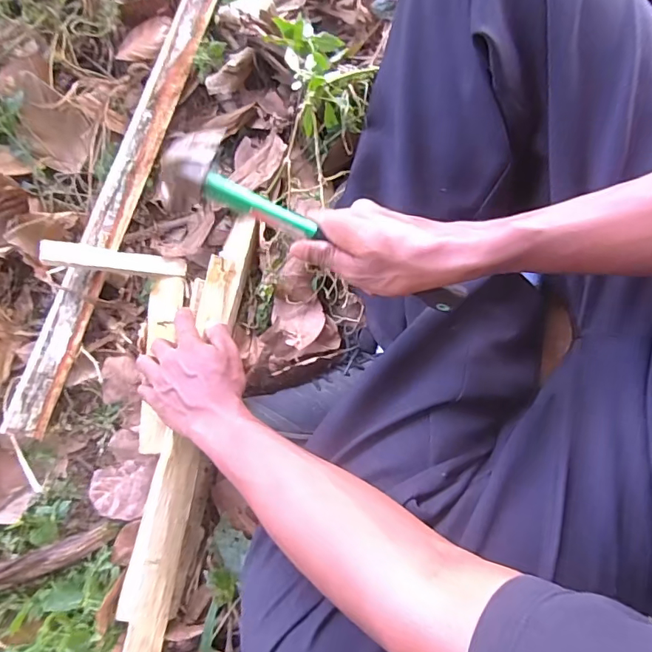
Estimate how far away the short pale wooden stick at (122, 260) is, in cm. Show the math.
Endpoints: (38, 251), (186, 268)
Real size ≈ 17.2 cm
Size in the image = sqrt((186 - 38)^2 + (268 - 251)^2) = 149 px
Focal length ≈ 470 px
Distance = focal length * real size / size in the image = 470 * 17.2 / 149 = 54.3 cm
